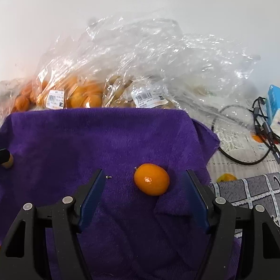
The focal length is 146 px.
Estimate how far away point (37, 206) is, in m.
0.124
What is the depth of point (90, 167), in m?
0.166
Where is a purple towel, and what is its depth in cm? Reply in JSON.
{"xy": [94, 139], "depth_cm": 19.5}
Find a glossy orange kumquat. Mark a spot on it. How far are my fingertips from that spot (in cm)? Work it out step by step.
Where the fingertips would meet: at (145, 174), depth ≈ 12.9 cm
Glossy orange kumquat: at (151, 179), depth ≈ 13.1 cm
Ahead = object depth − fingertip depth = 13.1 − 12.9 = 0.2 cm
Right of the fingertips ≈ 0.7 cm
Down from the fingertips ≈ 0.6 cm
Total distance = √(ahead² + right² + down²) = √(0.2² + 0.7² + 0.6²) = 0.9 cm
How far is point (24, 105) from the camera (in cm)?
24.8
